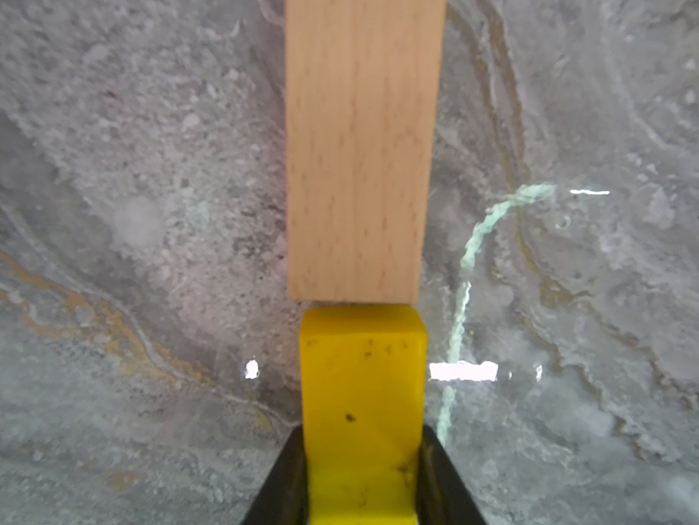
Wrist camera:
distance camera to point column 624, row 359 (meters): 0.095
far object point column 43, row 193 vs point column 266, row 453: point column 266, row 453
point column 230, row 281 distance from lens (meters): 0.086
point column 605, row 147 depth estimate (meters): 0.079
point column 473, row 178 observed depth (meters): 0.080
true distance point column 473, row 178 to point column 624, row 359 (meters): 0.071
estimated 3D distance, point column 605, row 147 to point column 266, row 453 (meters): 0.122
